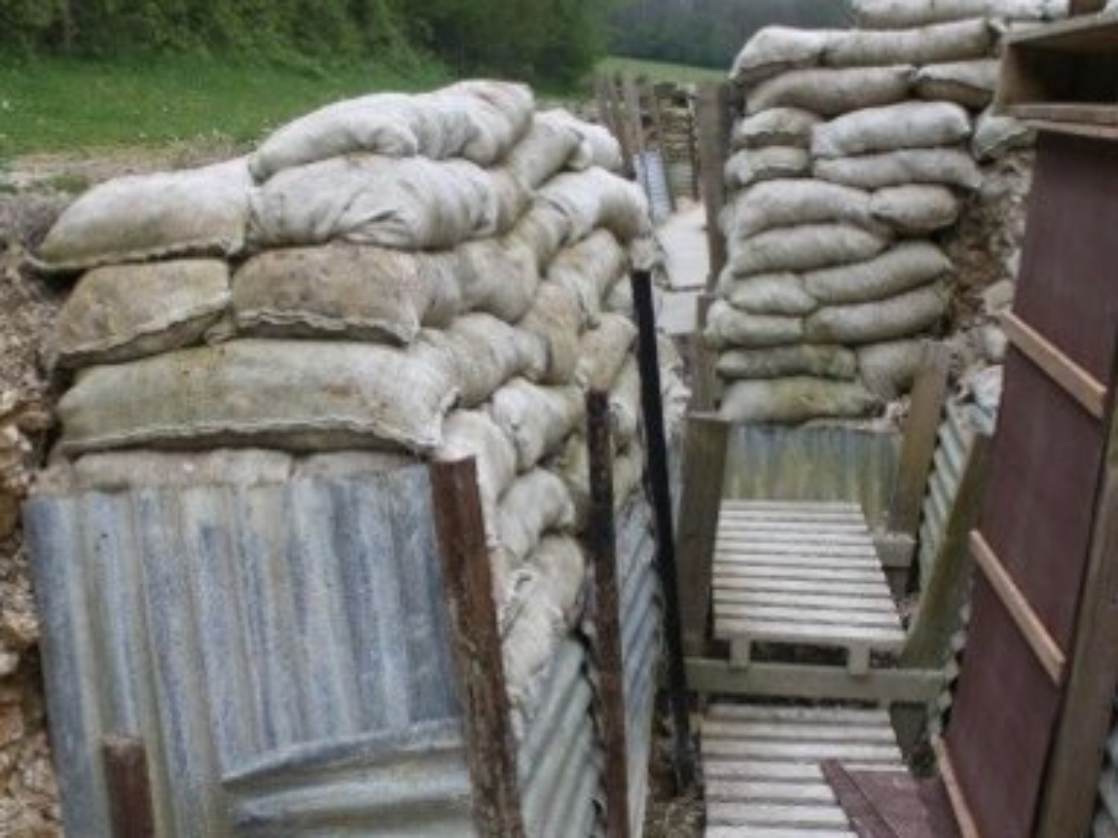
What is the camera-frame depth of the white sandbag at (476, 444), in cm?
371.9
